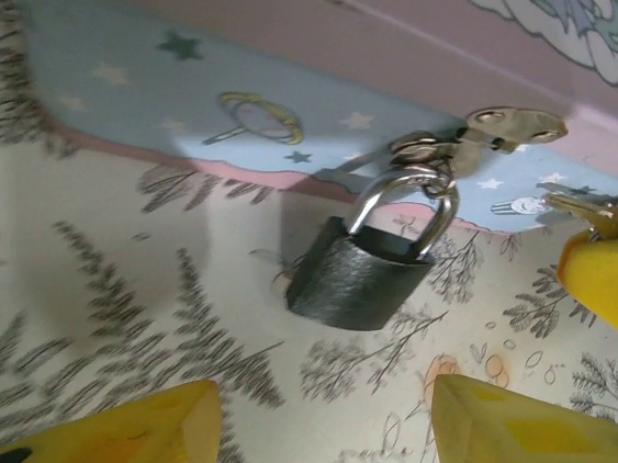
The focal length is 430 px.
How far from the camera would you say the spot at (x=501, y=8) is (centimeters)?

The camera is 7.0 cm from the spot at (x=501, y=8).

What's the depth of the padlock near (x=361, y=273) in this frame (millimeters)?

Somewhere near 102 mm.

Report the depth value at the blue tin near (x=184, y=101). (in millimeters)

About 87 mm.

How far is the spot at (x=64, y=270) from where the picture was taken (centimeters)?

Close to 9.8 cm.

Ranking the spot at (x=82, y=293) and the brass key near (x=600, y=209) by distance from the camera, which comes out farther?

Looks like the brass key near (x=600, y=209).

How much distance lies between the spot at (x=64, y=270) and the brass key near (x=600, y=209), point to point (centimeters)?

Estimated: 14.5 cm.

